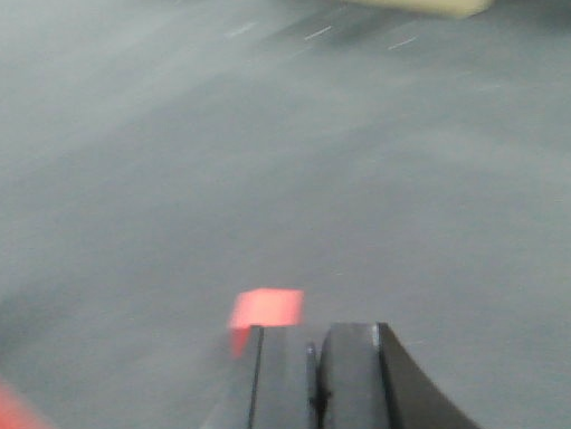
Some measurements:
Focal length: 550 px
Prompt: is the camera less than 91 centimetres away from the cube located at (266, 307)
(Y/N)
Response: Y.

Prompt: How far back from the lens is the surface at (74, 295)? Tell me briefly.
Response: The surface at (74, 295) lies at roughly 46.2 centimetres from the camera.

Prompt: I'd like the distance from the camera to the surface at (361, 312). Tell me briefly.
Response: From the lens, the surface at (361, 312) is about 42.7 centimetres away.

